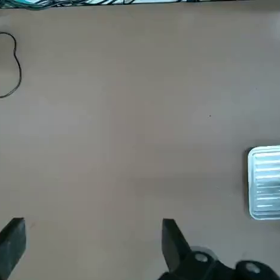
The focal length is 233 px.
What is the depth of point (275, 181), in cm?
62.4
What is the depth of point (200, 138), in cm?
62.9
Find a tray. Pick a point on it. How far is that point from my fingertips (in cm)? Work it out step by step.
Where the fingertips would meet: pixel (95, 222), depth ≈ 15.6 cm
Tray: pixel (268, 197), depth ≈ 62.7 cm
Ahead = object depth - fingertip depth = 62.7 - 15.6 = 47.1 cm
Right of the fingertips ≈ 44.6 cm
Down from the fingertips ≈ 8.8 cm
Straight-line distance = √(ahead² + right² + down²) = √(47.1² + 44.6² + 8.8²) = 65.5 cm
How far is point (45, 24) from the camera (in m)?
0.626
